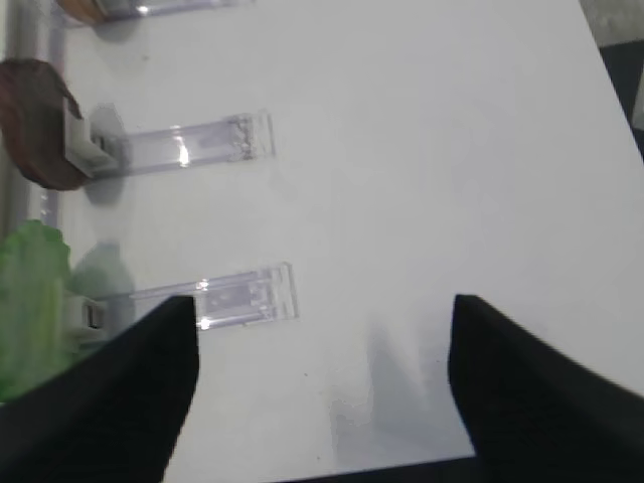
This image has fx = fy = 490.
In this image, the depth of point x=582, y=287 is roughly 33.6 cm.
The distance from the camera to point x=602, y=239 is 34.6 cm.
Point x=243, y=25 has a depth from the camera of 42.0 cm.
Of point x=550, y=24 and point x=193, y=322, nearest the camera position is point x=193, y=322.
